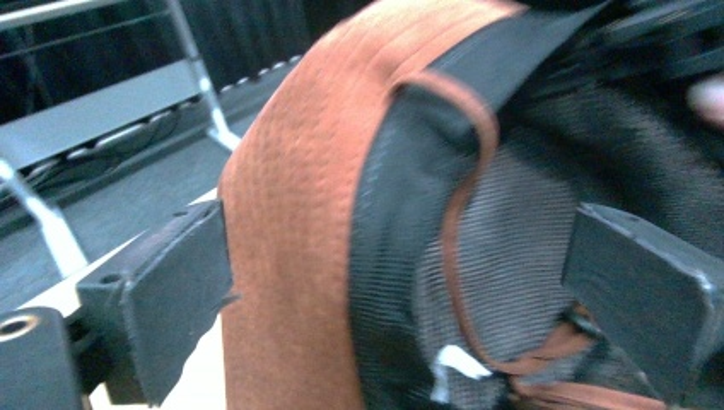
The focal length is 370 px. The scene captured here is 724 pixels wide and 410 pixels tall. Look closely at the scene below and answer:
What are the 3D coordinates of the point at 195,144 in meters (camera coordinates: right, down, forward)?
(-0.796, -0.292, 1.765)

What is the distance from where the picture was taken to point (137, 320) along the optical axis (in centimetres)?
6.0

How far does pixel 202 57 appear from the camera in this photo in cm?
199.3

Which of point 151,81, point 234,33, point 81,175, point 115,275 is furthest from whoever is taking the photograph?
point 234,33

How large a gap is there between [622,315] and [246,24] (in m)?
2.36

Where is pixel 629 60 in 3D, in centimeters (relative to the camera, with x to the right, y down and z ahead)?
(9.8, -5.3, 13.4)

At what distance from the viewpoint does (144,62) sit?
1.68 metres

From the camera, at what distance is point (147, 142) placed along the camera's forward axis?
1805mm

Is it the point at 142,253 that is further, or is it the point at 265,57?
the point at 265,57

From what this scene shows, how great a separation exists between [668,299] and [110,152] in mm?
2132

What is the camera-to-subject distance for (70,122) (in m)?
1.34

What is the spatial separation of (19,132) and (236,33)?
1.17 m

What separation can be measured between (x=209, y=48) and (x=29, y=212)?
1.14 metres

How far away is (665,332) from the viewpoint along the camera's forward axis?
0.221 ft

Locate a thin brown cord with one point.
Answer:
[453,248]

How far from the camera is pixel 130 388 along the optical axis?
0.06 metres

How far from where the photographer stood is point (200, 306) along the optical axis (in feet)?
0.26

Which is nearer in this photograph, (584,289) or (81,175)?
(584,289)
